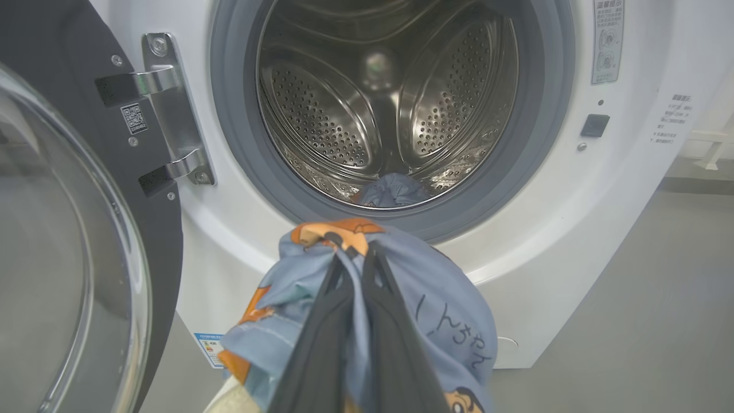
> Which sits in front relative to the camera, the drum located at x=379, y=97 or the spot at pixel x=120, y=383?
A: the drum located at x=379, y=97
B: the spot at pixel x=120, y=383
B: the spot at pixel x=120, y=383
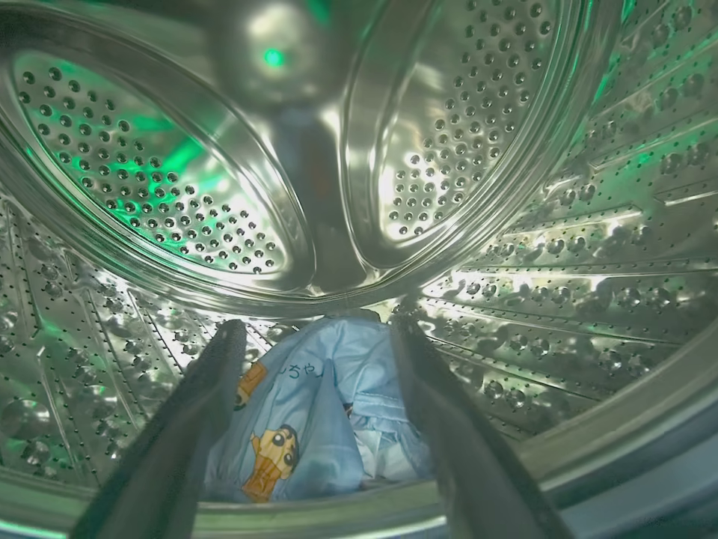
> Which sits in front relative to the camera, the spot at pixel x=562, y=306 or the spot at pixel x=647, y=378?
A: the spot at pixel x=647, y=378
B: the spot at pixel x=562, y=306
A: the spot at pixel x=647, y=378
